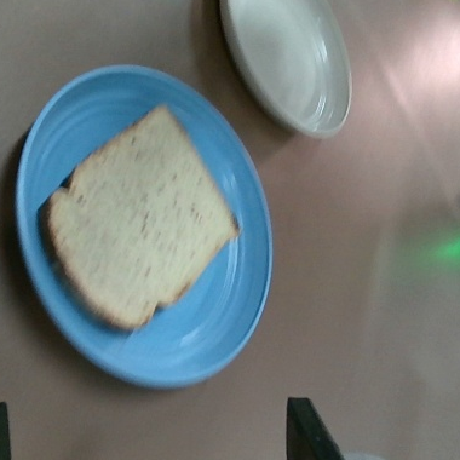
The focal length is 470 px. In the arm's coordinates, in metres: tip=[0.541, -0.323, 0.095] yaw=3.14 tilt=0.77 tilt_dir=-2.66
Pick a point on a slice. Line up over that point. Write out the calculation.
Slice: pixel (141, 220)
Spot straight below the gripper: (30, 392)
Error right in the picture ≈ 0.058 m
Error up in the picture ≈ 0.098 m
Picture right, in the arm's axes = (cos(yaw), sin(yaw)) = (cos(3.14), sin(3.14)) = (-1.000, 0.002)
Picture up, in the arm's axes = (-sin(yaw), cos(yaw)) = (-0.002, -1.000)
Move = error right × picture right + error up × picture up = 0.058 × (-1.000, 0.002) + 0.098 × (-0.002, -1.000) = (-0.058, -0.098) m
Goal = tip + move = (0.541, -0.323) + (-0.058, -0.098) = (0.483, -0.421) m
Distance to move = √((-0.058)² + (-0.098)²) = 0.114 m
Lined up to begin with (within 0.02 m)? 0.114 ≥ 0.02, so no
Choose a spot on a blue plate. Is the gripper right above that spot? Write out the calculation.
Blue plate: pixel (196, 335)
Spot straight below the gripper: (30, 392)
Error right in the picture ≈ 0.112 m
Error up in the picture ≈ 0.029 m
Picture right, in the arm's axes = (cos(yaw), sin(yaw)) = (cos(3.14), sin(3.14)) = (-1.000, 0.002)
Picture up, in the arm's axes = (-sin(yaw), cos(yaw)) = (-0.002, -1.000)
Move = error right × picture right + error up × picture up = 0.112 × (-1.000, 0.002) + 0.029 × (-0.002, -1.000) = (-0.112, -0.029) m
Goal = tip + move = (0.541, -0.323) + (-0.112, -0.029) = (0.429, -0.352) m
Distance to move = √((-0.112)² + (-0.029)²) = 0.116 m
Lined up (within 0.02 m)? 0.116 ≥ 0.02, so no
